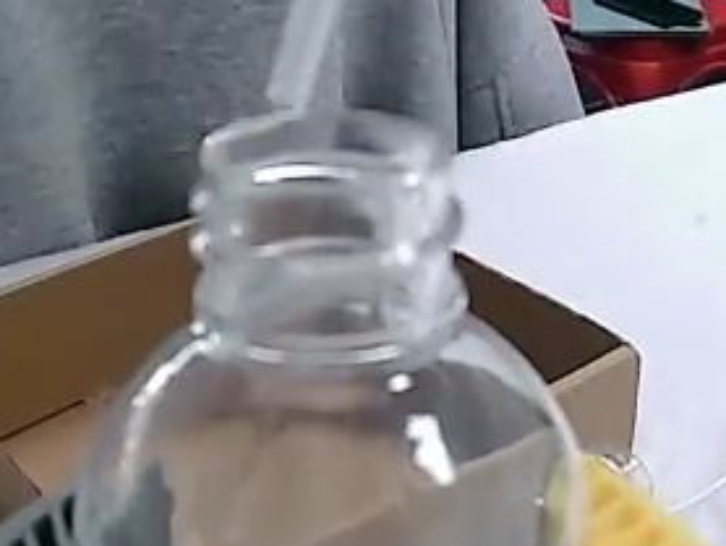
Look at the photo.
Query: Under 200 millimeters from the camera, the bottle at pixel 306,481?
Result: Yes
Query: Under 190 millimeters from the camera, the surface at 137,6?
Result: No
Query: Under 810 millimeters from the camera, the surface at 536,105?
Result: Yes
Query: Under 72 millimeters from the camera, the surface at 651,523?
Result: No
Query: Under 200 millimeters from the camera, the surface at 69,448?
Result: No
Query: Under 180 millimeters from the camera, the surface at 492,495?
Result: Yes
